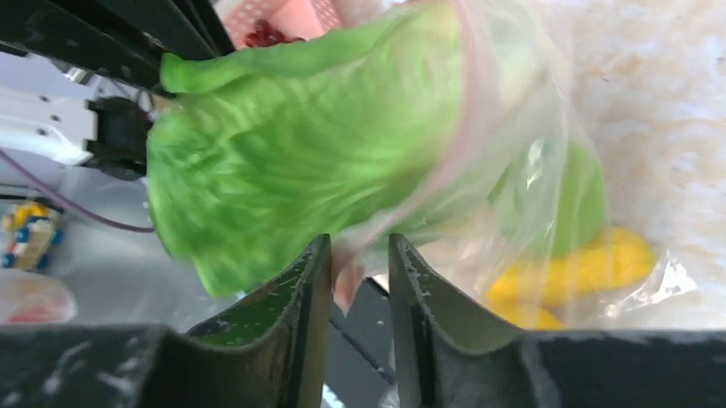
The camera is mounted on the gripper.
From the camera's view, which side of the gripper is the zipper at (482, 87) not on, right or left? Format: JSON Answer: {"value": "left"}
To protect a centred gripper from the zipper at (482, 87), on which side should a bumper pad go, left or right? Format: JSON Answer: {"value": "right"}
